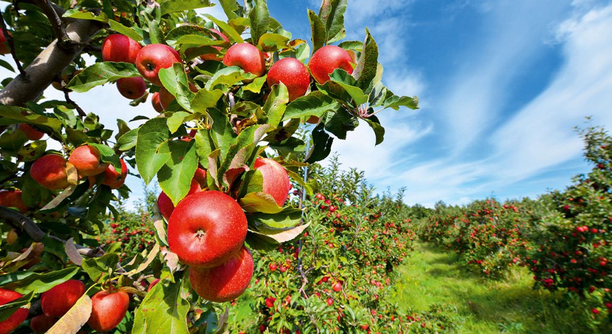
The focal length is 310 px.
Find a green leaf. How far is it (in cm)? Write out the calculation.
Pixel: (101, 75)
Edges: (66, 86), (135, 66)
Size in pixels = √((135 − 66)² + (86 − 66)²) = 72 px
True size ≈ 9.2 cm
Distance from the camera = focal length × true size / size in pixels = 310 × 9.2 / 72 = 39.6 cm
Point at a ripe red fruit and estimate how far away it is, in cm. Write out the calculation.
Pixel: (207, 229)
Edges: (171, 250), (242, 208)
Size in pixels = √((242 − 171)² + (250 − 208)²) = 82 px
True size ≈ 7.6 cm
Distance from the camera = focal length × true size / size in pixels = 310 × 7.6 / 82 = 28.7 cm
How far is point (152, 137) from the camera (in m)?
0.326
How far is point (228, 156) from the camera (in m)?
0.307
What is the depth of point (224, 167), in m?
0.314
